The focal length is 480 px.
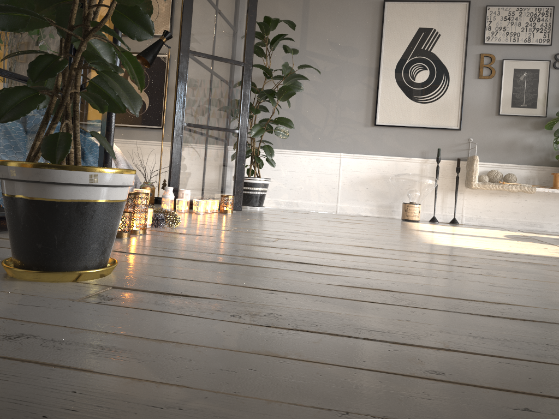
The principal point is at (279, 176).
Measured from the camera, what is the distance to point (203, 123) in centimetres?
379

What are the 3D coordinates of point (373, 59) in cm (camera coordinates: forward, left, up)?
(477, -92, 116)

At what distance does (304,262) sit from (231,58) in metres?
2.51

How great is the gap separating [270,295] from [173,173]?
2.55 meters

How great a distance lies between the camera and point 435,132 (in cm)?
465

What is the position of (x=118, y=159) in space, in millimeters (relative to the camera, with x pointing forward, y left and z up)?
(3654, 1221, 128)

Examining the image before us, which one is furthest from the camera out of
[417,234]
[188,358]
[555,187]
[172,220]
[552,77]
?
[552,77]

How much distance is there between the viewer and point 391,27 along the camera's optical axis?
186 inches

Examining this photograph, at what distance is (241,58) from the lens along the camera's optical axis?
394 centimetres

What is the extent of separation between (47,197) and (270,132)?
11.8 feet

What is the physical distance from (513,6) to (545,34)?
39 cm

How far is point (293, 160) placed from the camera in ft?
16.0

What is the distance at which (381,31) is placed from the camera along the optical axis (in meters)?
4.76

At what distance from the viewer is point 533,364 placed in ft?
2.87

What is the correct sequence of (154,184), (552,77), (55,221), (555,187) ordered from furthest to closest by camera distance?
(154,184) > (552,77) > (555,187) > (55,221)

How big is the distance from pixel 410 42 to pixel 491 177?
149 centimetres

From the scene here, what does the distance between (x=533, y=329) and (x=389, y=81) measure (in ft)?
12.6

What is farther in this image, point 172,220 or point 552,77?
point 552,77

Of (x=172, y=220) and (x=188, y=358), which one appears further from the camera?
(x=172, y=220)

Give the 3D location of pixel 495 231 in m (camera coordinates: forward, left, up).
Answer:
(3.95, -1.77, -0.45)

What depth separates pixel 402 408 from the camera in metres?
0.66

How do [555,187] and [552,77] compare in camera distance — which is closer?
[555,187]

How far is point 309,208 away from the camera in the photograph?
4835mm
